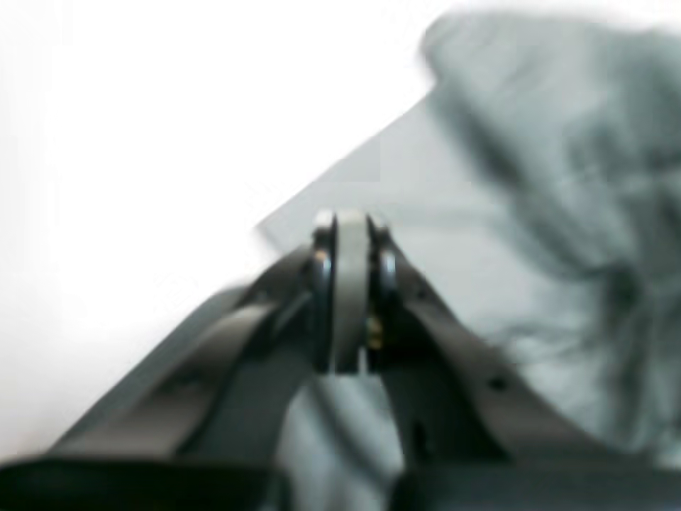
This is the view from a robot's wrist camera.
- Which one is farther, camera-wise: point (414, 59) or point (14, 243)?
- Point (414, 59) is the farther one.
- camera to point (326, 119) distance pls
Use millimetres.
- That's 177 mm.
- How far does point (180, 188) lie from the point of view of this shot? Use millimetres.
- That's 166 mm.
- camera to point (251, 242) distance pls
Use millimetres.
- 168 mm.
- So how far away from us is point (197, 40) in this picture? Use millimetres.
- 171 mm.
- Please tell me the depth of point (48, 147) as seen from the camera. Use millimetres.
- 160 mm, roughly.
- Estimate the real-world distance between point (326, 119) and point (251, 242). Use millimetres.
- Roughly 66 mm in a straight line.
